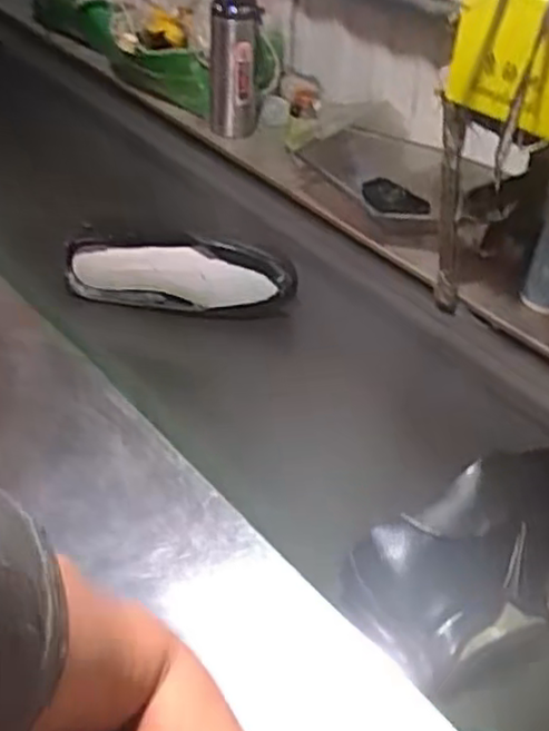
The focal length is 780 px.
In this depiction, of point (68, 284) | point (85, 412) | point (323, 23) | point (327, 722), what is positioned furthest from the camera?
point (323, 23)

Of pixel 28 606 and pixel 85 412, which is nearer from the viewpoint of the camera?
pixel 28 606

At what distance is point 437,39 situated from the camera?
1.211 metres

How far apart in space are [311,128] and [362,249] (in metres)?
0.241

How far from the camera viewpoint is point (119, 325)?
1.057m

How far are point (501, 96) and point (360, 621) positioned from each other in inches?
21.30

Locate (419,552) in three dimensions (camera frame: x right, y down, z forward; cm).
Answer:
(12.3, 15.9, 64.6)

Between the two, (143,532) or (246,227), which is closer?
(143,532)

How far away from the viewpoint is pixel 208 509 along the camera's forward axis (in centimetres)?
71.4

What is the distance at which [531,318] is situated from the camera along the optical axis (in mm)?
1039

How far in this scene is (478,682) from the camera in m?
0.608

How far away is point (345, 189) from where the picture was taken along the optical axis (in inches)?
49.89

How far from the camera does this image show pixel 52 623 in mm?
284

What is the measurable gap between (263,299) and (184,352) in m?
0.129

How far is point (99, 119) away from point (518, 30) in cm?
90.2

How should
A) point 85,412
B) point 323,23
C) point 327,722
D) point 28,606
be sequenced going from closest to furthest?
point 28,606 < point 327,722 < point 85,412 < point 323,23

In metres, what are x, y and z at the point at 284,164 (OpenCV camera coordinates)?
(0.017, -0.324, 1.325)

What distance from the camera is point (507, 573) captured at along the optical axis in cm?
62.6

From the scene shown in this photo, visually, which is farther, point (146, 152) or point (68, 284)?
point (146, 152)

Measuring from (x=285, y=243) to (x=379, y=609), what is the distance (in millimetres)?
698

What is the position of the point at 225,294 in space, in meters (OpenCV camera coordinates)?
(-0.062, -0.089, 1.022)

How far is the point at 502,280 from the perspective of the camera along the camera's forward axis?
3.566ft

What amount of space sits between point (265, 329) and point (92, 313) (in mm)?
229
